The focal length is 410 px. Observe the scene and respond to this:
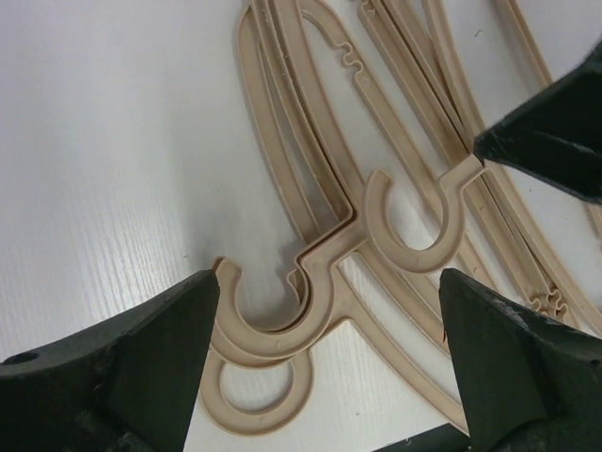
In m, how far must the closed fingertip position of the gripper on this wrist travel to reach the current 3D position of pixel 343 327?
0.159

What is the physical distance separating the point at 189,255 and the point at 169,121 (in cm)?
8.7

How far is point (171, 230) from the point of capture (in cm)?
27.0

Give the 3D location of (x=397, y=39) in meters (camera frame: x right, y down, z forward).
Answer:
(0.071, -0.137, 0.293)

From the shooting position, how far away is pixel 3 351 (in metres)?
0.251

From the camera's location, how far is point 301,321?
26.8cm

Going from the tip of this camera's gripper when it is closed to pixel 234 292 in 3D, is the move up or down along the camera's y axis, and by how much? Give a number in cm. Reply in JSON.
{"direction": "down", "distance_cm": 2.2}

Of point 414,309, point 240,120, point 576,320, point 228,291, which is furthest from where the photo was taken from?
point 576,320

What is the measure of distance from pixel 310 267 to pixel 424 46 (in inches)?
7.25

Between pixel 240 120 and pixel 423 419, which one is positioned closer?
pixel 240 120

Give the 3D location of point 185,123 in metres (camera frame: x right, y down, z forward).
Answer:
(-0.074, -0.066, 0.270)

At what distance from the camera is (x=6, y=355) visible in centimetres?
25.1

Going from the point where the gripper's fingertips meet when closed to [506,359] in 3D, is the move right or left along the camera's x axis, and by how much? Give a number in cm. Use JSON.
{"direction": "right", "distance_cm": 3.7}

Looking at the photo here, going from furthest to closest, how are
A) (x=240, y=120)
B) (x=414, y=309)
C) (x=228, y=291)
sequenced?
(x=414, y=309)
(x=240, y=120)
(x=228, y=291)

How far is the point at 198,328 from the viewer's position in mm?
133

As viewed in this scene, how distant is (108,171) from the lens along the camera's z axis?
0.856ft

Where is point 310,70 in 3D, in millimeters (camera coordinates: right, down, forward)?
(7, -104, 272)

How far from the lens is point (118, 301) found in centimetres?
26.4

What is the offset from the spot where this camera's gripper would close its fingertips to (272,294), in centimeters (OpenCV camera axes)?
(-2.9, 2.8, 13.5)

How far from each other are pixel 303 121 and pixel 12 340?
0.222 metres

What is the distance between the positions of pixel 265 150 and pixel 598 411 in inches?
9.58

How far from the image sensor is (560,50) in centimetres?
33.5

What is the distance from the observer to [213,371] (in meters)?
0.275

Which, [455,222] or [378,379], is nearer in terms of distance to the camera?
[455,222]

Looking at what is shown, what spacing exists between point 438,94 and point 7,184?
0.949ft

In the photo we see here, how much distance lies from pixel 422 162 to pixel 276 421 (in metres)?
0.216

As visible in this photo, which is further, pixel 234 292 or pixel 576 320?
pixel 576 320
